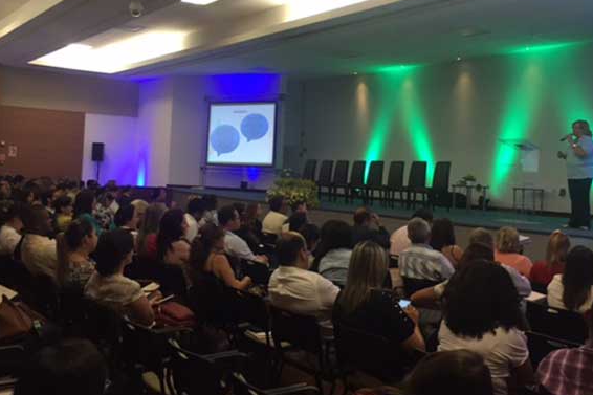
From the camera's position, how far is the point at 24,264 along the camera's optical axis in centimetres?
439

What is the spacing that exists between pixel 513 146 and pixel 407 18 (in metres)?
3.74

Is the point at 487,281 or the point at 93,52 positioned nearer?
the point at 487,281

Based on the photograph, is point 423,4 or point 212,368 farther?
point 423,4

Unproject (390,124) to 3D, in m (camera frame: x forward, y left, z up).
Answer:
(14.04, -2.16, 1.70)

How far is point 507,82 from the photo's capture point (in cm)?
1188

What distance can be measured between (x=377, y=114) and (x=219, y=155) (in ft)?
13.4

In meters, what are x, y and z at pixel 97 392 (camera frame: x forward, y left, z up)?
(1.40, 0.46, -0.45)

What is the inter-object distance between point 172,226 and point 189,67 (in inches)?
368

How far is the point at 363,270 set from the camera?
10.7ft

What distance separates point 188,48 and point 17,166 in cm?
594

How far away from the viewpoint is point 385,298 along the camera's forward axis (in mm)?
3111

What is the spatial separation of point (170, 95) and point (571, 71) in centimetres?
887

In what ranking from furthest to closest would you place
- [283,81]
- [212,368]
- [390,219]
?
[283,81], [390,219], [212,368]

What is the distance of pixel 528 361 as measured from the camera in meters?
2.76

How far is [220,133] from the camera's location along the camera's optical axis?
50.0 ft

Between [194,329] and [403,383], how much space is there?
97.7 inches

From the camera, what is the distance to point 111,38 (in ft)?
40.6

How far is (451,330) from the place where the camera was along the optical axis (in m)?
2.73

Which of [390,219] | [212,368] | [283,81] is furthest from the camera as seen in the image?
[283,81]

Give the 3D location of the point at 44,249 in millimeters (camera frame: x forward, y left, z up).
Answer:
(4360, 1839, -382)

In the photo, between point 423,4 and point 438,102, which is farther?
point 438,102

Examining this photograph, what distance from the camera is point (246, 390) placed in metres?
2.22
